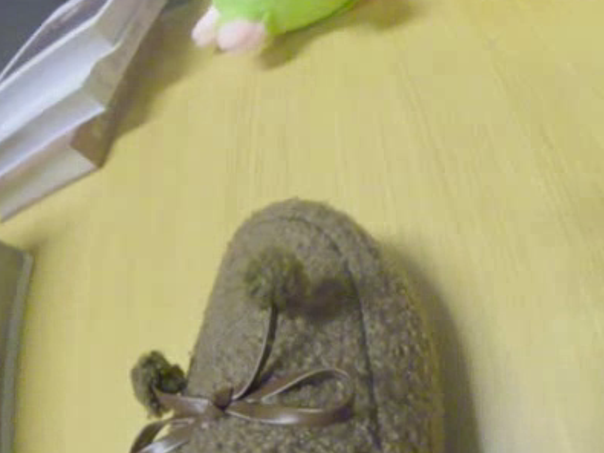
Input: what depth is pixel (291, 132) at
Report lengths in cm. Reply in plain English.
Output: Approximately 34.2 cm.
Input: Pixel (16, 383) — depth? Report lengths in cm. Reply in plain English.
Output: Around 34.9 cm.
Input: How far would I have to move to get from pixel (291, 132) to pixel (118, 49) in a straight line? Report lengths in cm. Reply in plain English.
Output: I get 23.0 cm.
